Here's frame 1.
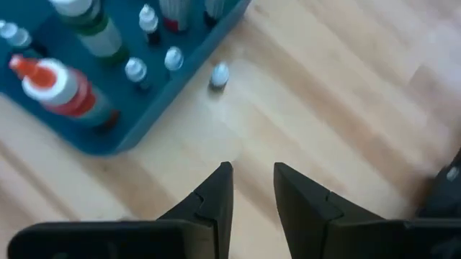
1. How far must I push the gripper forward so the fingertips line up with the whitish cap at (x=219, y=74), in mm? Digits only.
145
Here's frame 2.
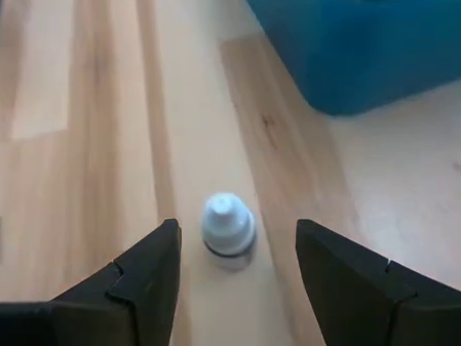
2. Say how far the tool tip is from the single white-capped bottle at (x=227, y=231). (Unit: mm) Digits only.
11
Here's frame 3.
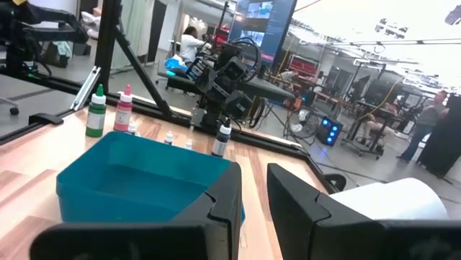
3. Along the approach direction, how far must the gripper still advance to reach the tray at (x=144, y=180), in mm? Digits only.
287
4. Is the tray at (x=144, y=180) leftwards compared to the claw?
Yes
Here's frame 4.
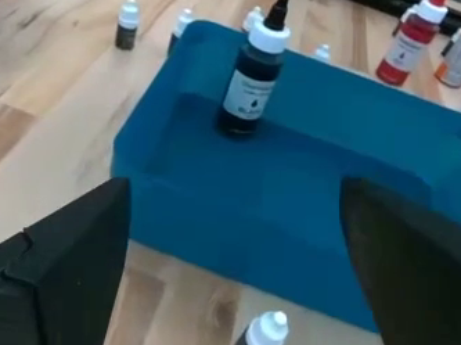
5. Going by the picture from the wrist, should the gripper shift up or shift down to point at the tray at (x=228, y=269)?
down
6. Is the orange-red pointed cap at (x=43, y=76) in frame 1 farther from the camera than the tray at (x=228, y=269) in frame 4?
No
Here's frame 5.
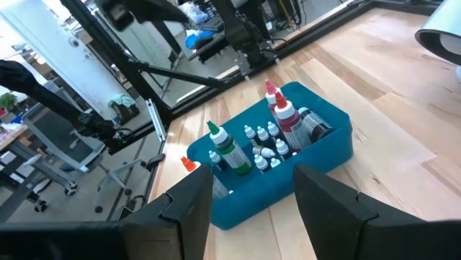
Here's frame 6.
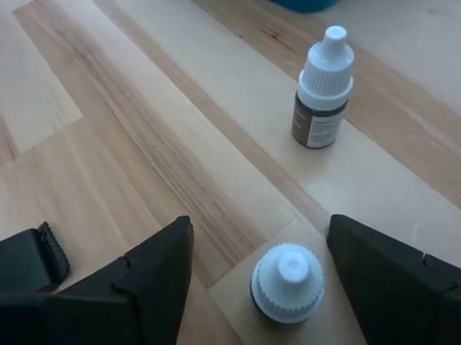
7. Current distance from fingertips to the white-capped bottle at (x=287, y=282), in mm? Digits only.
44
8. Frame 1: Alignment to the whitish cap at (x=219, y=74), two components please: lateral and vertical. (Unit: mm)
left 23; up 26
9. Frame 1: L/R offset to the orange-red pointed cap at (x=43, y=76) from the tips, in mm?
left 128
